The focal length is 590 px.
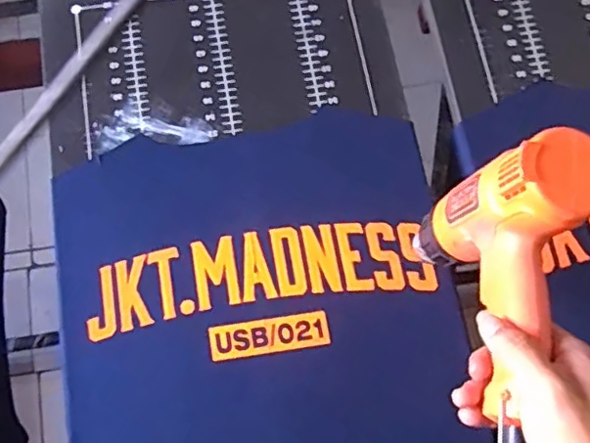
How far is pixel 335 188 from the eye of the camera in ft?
2.168

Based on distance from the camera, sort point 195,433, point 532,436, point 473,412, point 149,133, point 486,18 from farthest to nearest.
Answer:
point 486,18 > point 149,133 > point 195,433 > point 473,412 > point 532,436

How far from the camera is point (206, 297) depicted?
60.0 centimetres

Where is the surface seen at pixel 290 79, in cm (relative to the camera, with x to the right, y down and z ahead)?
(-0.8, -16.2, 67.4)

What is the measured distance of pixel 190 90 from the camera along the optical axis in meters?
0.658

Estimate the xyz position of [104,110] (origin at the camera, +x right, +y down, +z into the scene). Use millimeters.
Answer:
(-217, -125, 646)

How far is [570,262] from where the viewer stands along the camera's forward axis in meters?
0.657

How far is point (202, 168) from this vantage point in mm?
647

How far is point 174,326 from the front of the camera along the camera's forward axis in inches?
23.25

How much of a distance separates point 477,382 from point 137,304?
0.338 metres

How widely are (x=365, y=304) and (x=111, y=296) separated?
0.262 metres

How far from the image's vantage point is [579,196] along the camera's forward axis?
38.0 cm

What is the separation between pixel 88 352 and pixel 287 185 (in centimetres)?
27.4

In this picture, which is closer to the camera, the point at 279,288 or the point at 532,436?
the point at 532,436

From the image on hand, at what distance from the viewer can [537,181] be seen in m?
0.382

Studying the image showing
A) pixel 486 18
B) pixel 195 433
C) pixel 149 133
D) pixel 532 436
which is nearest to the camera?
pixel 532 436

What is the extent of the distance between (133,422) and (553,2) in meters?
0.679

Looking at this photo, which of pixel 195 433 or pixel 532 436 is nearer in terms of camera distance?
pixel 532 436

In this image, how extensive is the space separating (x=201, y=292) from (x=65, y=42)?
13.76 inches

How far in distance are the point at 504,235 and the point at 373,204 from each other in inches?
9.81

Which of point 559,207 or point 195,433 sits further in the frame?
point 195,433

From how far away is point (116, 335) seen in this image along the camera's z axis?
58.1 cm

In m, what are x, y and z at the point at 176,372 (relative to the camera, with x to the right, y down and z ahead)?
(-0.120, 0.151, 0.582)
